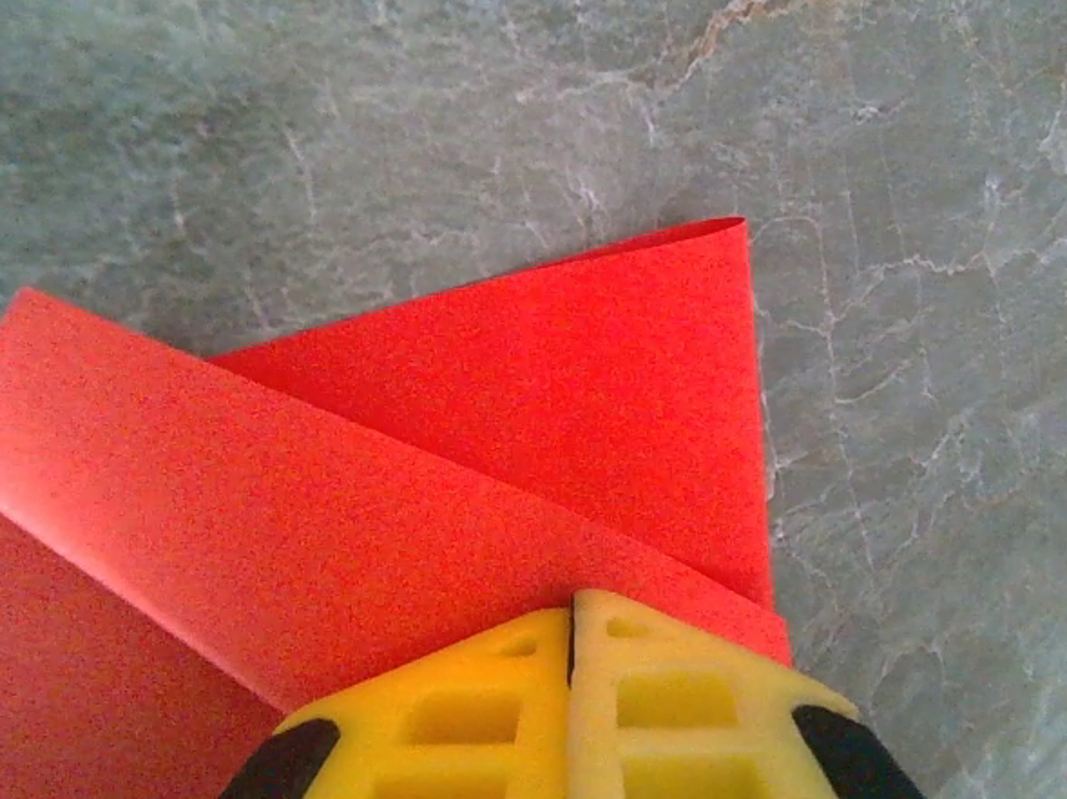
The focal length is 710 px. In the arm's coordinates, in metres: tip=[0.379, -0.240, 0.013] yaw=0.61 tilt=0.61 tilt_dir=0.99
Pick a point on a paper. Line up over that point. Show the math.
Paper: pixel (453, 455)
Spot straight below the gripper: (577, 627)
Gap right in the image: about -0.016 m
Gap up in the image: about 0.028 m
Image right, in the arm's axes = (cos(yaw), sin(yaw)) = (cos(0.61), sin(0.61)) = (0.820, 0.573)
Image up, in the arm's axes = (-sin(yaw), cos(yaw)) = (-0.573, 0.820)
Move = gap right * image right + gap up * image up = -0.016 * (0.820, 0.573) + 0.028 * (-0.573, 0.820) = (-0.029, 0.014) m
Target = tip + move = (0.379, -0.240) + (-0.029, 0.014) = (0.350, -0.226) m
Length of the move = sqrt((-0.029)^2 + 0.014^2) = 0.032 m
Lined up before moving (within 0.02 m)? 0.032 >= 0.02, so no
